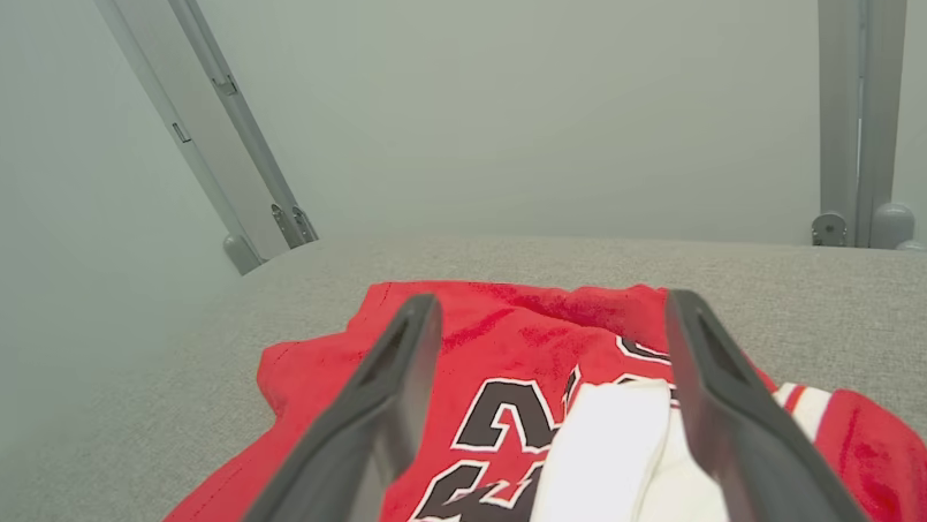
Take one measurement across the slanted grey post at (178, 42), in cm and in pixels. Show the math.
Actual size ≈ 13.9 cm
Endpoints: (133, 66), (209, 27)
Apparent size = √((209 − 133)² + (66 − 27)²) = 85 px
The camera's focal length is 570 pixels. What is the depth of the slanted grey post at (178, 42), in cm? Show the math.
Depth = focal length × actual size ÷ apparent size = 570 × 13.9 ÷ 85 = 93.2 cm
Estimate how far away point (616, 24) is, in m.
0.634
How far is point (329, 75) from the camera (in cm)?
89.9
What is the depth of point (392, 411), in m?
0.081
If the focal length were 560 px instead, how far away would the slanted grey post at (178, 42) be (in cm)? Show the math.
Depth = focal length × actual size ÷ apparent size = 560 × 13.9 ÷ 85 = 91.6 cm
